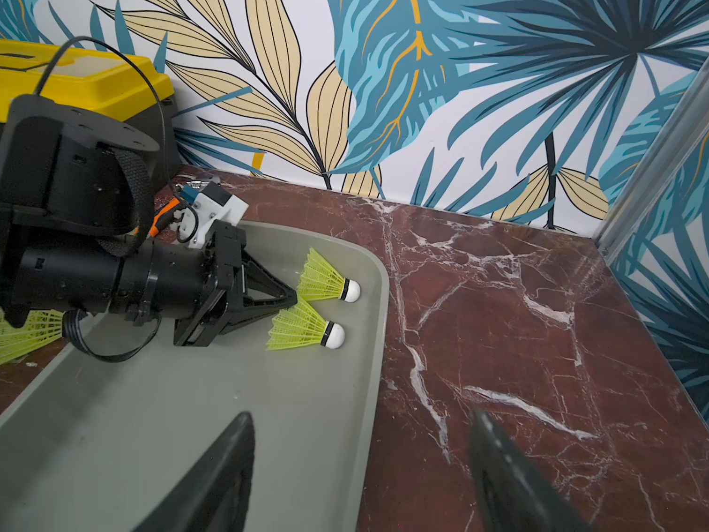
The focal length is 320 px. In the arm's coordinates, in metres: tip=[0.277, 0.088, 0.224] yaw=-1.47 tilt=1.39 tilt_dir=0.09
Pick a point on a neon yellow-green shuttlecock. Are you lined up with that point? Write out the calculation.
Neon yellow-green shuttlecock: pixel (3, 343)
Spot straight below the gripper: below the image
Offset right in the image ≈ -0.322 m
Offset up in the image ≈ 0.136 m
Image right, in the arm's axes = (cos(yaw), sin(yaw)) = (cos(-1.47), sin(-1.47)) = (0.101, -0.995)
Image up, in the arm's axes = (-sin(yaw), cos(yaw)) = (0.995, 0.101)
Move = offset right * image right + offset up * image up = -0.322 * (0.101, -0.995) + 0.136 * (0.995, 0.101) = (0.103, 0.334) m
Goal = tip + move = (0.277, 0.088) + (0.103, 0.334) = (0.380, 0.422) m
Length of the move = sqrt(0.103^2 + 0.334^2) = 0.350 m
Lined up (within 0.02 m)? 0.350 >= 0.02, so no
